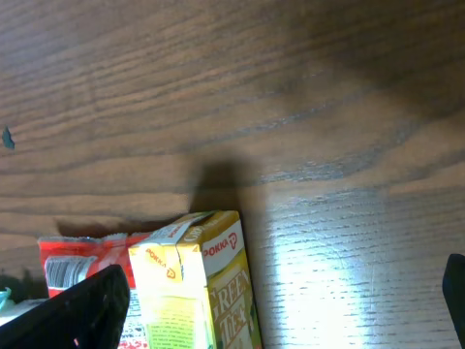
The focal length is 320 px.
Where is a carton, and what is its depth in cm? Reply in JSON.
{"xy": [189, 263], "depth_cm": 14.2}
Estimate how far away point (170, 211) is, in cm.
20.4
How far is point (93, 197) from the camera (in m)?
0.219
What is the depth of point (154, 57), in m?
0.190
